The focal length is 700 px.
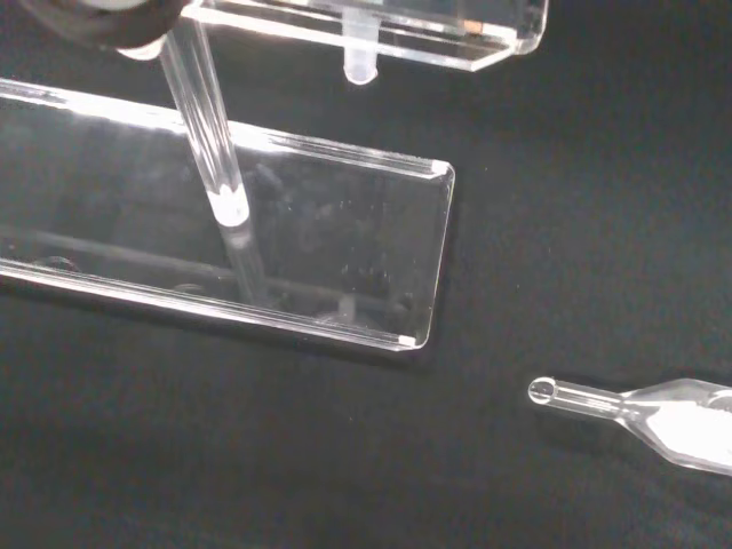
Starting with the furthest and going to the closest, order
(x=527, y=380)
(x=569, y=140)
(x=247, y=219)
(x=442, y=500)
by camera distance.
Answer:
(x=569, y=140) → (x=247, y=219) → (x=527, y=380) → (x=442, y=500)

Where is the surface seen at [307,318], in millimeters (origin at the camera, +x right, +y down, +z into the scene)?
(-28, 19, 310)

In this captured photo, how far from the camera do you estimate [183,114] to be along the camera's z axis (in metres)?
0.249

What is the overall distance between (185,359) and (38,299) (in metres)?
0.071

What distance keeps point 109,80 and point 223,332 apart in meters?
0.147

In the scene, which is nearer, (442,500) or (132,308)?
(442,500)

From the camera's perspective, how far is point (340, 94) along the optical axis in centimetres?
35.8

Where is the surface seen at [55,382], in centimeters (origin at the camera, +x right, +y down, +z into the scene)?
(-13.1, 4.5, 29.5)

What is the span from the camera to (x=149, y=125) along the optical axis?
34.4 centimetres

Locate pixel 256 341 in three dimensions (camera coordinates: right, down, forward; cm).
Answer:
(-4.9, 2.9, 30.6)

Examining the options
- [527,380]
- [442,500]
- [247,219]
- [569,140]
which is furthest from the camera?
[569,140]

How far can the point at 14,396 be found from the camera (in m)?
0.292

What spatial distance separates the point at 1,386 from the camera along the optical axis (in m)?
0.293

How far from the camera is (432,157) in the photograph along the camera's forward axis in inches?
13.63

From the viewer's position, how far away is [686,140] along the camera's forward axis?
1.174 ft

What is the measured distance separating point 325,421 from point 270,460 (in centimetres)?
2.7

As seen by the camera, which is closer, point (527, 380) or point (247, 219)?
point (527, 380)

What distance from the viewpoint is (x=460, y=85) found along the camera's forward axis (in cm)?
36.4

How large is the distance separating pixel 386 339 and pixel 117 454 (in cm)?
12.0

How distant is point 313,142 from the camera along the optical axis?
1.134 feet

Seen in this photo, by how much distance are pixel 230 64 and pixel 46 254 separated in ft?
0.431

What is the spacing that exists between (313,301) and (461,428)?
85mm

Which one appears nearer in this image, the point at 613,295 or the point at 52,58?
the point at 613,295
